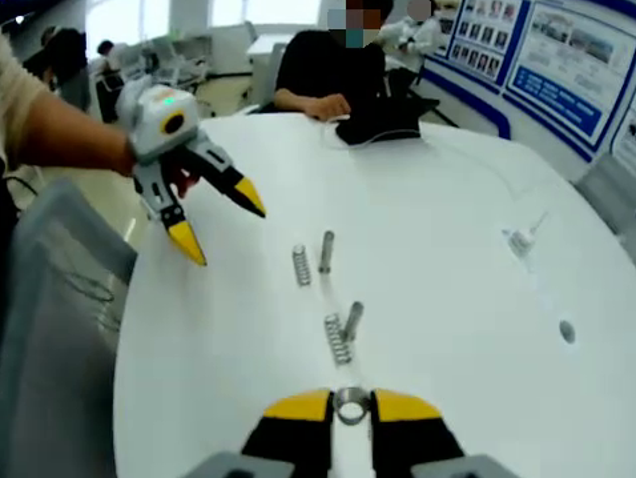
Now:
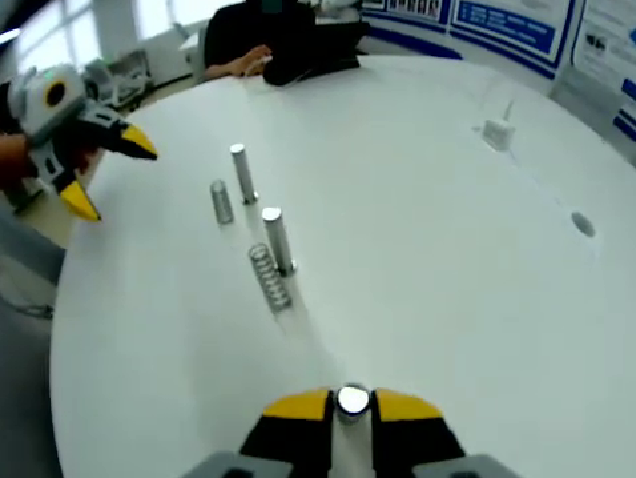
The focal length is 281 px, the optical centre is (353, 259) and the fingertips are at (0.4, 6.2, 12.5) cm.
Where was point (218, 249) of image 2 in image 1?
[297, 306]
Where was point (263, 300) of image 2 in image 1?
[329, 355]
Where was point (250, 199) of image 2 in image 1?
[325, 268]
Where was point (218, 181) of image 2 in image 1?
[300, 245]
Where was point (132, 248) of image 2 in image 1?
[215, 279]
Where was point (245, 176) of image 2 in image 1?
[328, 251]
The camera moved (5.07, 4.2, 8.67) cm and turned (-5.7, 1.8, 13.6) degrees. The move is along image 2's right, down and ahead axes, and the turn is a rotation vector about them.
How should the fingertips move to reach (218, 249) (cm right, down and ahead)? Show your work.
In image 1: (297, 306)
Lens distortion: too large to triangulate
Depth ~ 21.2 cm
Right of the camera ~ -11.0 cm
Down from the camera ~ -0.8 cm
From the fingertips = (right, down, depth) - fingertips = (-11.0, -0.8, 21.2) - (0.4, 6.2, 12.5) = (-11.4, -7.0, 8.7) cm
Would closing now pinch that exact spot? no
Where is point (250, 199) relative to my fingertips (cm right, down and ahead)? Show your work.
In image 1: (325, 268)
Lens distortion: too large to triangulate
Depth ~ 24.0 cm
Right of the camera ~ -9.3 cm
Down from the camera ~ -5.5 cm
From the fingertips = (right, down, depth) - fingertips = (-9.3, -5.5, 24.0) - (0.4, 6.2, 12.5) = (-9.7, -11.7, 11.5) cm
Would closing now pinch that exact spot? no
